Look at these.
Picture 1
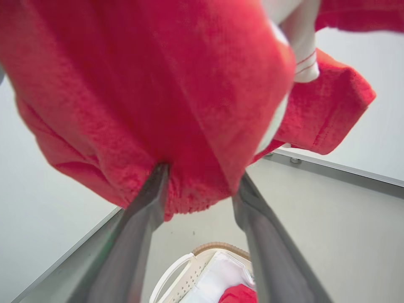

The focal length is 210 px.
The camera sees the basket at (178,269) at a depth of 390 millimeters.
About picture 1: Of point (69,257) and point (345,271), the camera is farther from point (69,257).
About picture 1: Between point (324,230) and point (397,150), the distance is 264 millimeters.
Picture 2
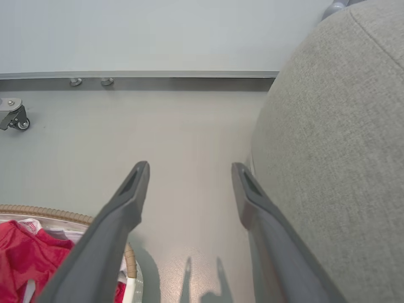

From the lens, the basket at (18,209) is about 245 millimeters away.
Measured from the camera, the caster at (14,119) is 469 millimeters away.
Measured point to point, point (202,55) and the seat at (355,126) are 433 millimeters apart.
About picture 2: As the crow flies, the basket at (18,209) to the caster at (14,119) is 357 millimeters.
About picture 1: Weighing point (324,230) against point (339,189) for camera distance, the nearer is point (324,230).
